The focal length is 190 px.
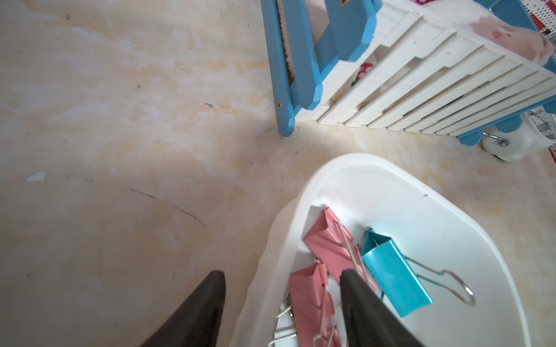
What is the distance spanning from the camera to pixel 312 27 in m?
0.129

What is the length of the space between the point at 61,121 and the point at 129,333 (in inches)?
4.53

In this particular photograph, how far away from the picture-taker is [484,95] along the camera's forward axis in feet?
0.608

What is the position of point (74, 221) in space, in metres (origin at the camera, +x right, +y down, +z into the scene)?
(-0.107, 0.024, 0.101)

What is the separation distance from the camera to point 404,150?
0.226 metres

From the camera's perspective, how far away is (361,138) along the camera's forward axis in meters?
0.203

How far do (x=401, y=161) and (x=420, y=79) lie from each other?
9.5 centimetres

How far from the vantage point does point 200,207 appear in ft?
0.414

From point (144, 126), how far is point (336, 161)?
122 millimetres

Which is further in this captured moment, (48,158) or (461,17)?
(461,17)

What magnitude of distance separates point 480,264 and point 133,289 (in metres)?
0.217

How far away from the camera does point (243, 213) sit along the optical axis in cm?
13.5

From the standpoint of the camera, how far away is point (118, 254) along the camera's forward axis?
0.104 meters

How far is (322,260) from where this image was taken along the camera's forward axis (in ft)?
0.450

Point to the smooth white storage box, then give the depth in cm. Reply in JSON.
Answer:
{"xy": [391, 186], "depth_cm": 12.0}

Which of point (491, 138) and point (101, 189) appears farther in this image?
point (491, 138)

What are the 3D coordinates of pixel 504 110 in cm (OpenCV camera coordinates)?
(26.1, -6.7, 22.5)
